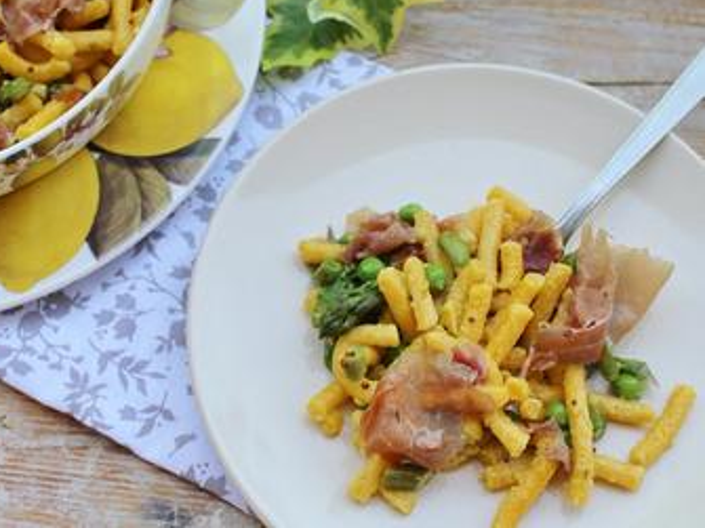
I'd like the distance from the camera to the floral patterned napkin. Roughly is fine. 0.70 metres.
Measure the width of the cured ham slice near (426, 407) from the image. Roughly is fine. 0.05 metres.
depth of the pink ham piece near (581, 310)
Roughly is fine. 0.65 metres.
